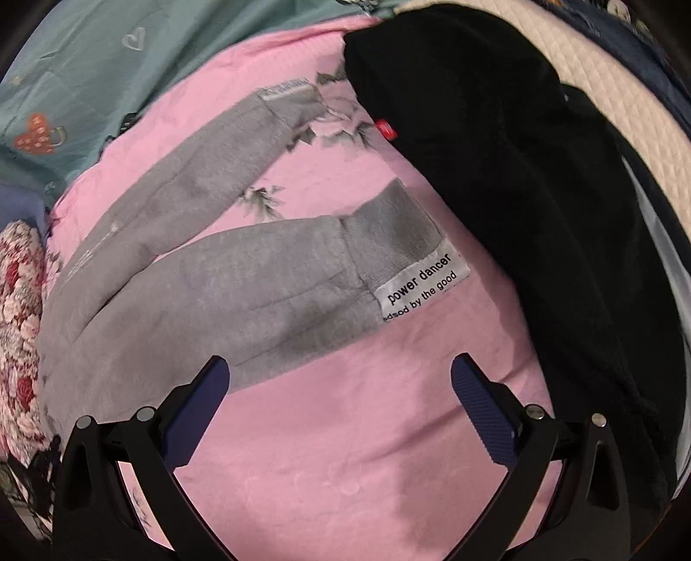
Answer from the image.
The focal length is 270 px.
How far is pixel x=462, y=418 from me, looking through this camera? Reply in plain English.
Close to 15.2cm.
distance from camera to pixel x=326, y=200? Reply in plain English.
The depth is 22.6cm.
Say the depth of pixel x=445, y=400. Reply in plain English.
That's 15.9cm.
